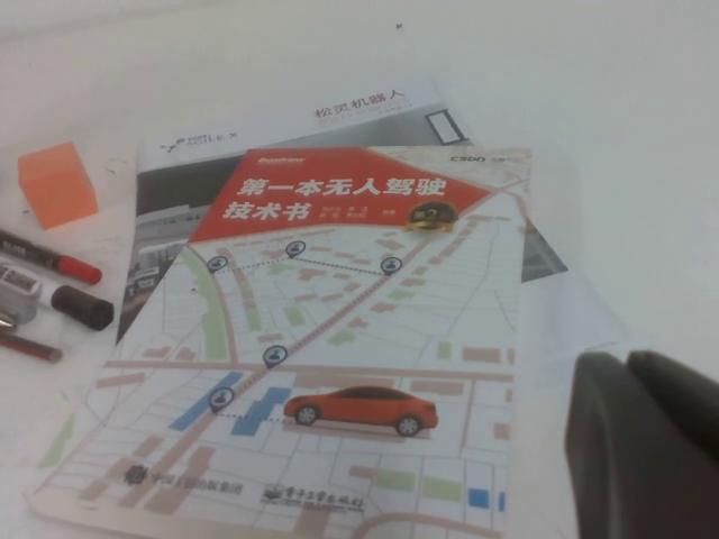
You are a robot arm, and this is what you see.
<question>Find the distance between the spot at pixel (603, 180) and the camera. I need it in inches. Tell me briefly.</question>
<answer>Maybe 15 inches.</answer>
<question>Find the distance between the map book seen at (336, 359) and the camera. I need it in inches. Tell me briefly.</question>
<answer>Maybe 11 inches.</answer>
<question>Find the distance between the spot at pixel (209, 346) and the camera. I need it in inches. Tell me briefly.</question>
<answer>Maybe 12 inches.</answer>
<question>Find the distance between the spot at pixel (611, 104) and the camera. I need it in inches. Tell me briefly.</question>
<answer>Maybe 17 inches.</answer>
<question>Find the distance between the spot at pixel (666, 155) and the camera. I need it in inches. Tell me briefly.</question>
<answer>Maybe 15 inches.</answer>
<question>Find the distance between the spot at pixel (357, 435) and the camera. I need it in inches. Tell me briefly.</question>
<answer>Maybe 10 inches.</answer>
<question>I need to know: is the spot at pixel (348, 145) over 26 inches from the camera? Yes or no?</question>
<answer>no</answer>
